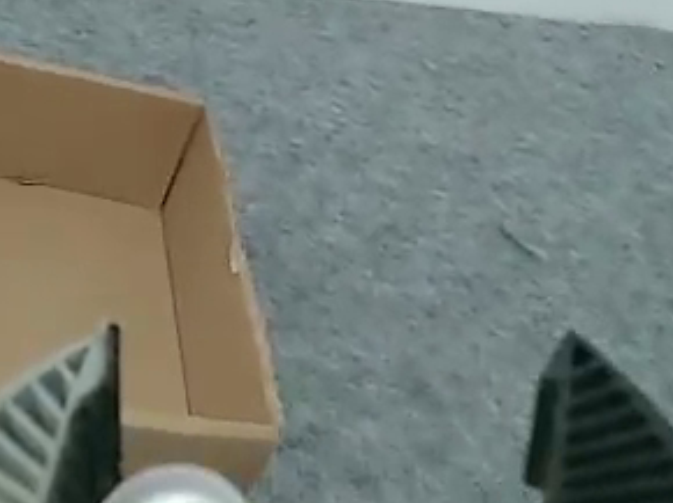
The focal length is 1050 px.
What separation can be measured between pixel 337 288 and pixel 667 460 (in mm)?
384

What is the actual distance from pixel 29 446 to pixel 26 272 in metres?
0.33

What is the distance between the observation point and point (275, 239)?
494mm

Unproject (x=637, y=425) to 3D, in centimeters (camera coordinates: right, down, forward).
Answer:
(3.0, 1.7, 10.9)

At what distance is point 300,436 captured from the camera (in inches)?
16.42

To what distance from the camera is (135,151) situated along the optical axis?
44.7 cm

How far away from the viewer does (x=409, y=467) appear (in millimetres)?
424

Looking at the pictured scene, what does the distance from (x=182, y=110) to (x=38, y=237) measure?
0.08m

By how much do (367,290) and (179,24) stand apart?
208 mm

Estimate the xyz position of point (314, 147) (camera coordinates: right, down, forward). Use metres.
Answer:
(-0.012, -0.056, 0.559)

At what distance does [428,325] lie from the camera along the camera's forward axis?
489mm

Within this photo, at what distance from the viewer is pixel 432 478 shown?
1.395 feet

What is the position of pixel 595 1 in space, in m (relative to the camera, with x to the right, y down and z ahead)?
(0.192, -0.187, 0.793)

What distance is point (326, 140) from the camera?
0.56 metres

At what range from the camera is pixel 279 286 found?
0.48m

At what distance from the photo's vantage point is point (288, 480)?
0.40 meters

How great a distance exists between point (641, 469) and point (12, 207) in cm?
37.9
